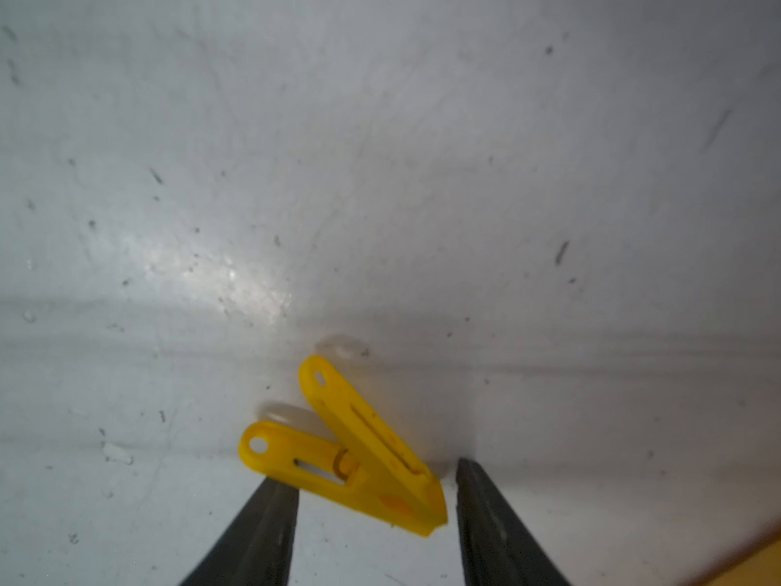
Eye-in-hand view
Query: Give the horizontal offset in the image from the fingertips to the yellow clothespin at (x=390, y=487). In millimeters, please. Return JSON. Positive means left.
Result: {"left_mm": -2}
